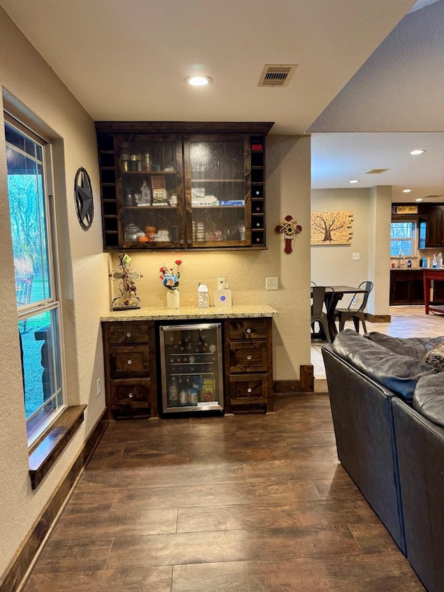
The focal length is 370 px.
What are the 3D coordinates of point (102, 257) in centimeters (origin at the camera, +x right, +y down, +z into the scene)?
(-103, -33, 320)

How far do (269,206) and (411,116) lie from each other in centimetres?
163

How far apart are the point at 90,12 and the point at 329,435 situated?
2958 millimetres

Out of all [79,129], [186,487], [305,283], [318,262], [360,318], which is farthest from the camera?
[318,262]

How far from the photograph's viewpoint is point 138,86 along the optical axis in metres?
2.40

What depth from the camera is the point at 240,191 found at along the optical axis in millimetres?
3290

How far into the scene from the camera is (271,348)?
125 inches

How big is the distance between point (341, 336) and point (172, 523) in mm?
1410

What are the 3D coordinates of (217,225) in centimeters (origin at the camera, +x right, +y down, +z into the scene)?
(-4, -63, 331)

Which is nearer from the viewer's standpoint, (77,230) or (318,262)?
(77,230)

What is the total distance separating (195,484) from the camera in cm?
221

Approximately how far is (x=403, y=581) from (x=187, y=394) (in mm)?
2019

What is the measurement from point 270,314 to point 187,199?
123 centimetres

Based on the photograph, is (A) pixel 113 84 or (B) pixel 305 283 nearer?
(A) pixel 113 84

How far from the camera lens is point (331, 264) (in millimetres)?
7040

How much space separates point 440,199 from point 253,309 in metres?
7.33

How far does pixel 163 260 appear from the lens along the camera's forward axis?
353cm

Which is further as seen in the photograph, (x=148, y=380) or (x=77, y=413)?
(x=148, y=380)

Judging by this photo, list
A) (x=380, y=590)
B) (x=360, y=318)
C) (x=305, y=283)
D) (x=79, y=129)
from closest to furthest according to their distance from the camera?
(x=380, y=590) → (x=79, y=129) → (x=305, y=283) → (x=360, y=318)

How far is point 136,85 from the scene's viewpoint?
7.81ft

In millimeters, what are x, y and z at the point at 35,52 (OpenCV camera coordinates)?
(-985, -1292, 1954)

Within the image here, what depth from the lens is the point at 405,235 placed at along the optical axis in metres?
9.12

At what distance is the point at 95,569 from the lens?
5.30 feet
